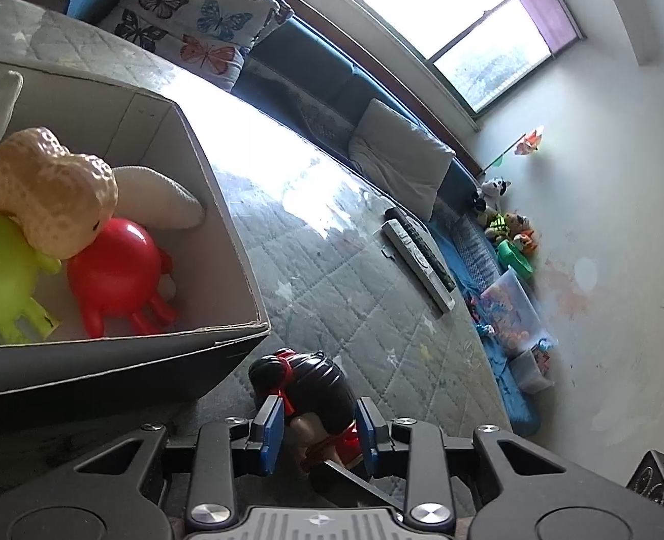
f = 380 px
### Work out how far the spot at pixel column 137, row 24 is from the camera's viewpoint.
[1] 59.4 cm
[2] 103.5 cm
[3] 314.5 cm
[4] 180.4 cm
[2] 103.5 cm

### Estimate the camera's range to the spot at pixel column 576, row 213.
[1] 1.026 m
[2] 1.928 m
[2] 1.928 m

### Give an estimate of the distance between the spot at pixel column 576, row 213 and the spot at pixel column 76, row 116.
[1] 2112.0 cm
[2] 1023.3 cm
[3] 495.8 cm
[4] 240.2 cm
[4] 240.2 cm

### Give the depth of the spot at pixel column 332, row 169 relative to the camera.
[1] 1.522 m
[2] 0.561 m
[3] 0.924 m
[2] 0.561 m

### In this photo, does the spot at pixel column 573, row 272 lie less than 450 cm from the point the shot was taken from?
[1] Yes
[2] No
[1] Yes

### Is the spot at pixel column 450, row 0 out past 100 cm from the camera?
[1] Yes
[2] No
[1] Yes

